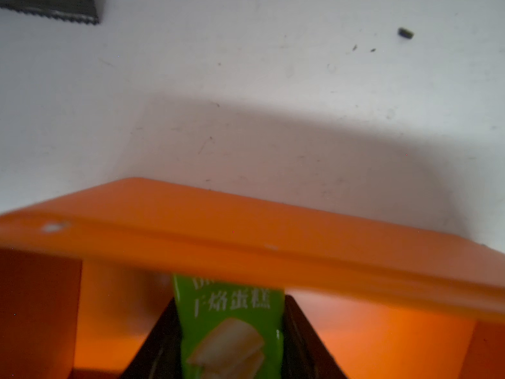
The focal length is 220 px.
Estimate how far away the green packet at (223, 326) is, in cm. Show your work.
Physical size ≈ 3.5 cm
Edge pixels: (181, 326), (281, 326)
Size in the image = 281 − 181 = 100 px
Distance from the camera = focal length × physical size / size in the image = 220 × 3.5 / 100 = 7.7 cm
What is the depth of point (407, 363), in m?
0.106
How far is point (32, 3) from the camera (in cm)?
8.0
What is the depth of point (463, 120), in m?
0.092
